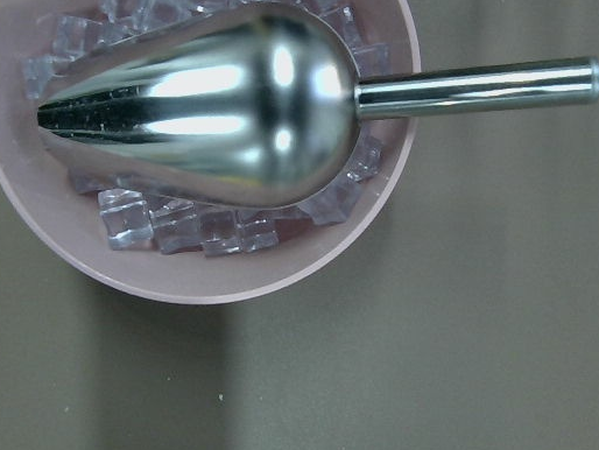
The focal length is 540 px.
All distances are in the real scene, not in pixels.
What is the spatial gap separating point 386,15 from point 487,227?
0.15 m

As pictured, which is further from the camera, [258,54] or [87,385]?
[87,385]

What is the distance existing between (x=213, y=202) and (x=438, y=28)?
0.19 metres

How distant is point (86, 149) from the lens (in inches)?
10.03

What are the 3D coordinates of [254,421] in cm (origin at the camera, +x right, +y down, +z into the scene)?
(-2.9, 12.6, 35.1)

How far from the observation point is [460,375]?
348mm

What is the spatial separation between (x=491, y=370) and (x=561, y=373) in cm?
4.4

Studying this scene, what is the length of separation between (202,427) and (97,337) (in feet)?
0.29

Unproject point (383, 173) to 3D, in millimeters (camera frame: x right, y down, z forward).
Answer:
(40, -25, 254)

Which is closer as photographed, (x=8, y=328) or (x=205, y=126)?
(x=205, y=126)

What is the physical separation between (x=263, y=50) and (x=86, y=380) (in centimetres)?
24.6

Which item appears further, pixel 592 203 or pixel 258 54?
pixel 592 203

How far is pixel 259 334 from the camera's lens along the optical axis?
1.139 feet

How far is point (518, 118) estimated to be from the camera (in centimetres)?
33.6

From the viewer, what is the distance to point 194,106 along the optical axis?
231mm

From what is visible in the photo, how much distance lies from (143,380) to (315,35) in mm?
243

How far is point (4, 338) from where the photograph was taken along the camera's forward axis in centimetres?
34.9

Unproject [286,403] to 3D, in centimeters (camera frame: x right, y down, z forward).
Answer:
(-0.9, 11.4, 35.0)

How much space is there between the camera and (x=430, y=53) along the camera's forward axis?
0.33 m

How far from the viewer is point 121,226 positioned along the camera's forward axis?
0.908ft

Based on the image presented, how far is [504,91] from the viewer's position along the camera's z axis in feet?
0.70
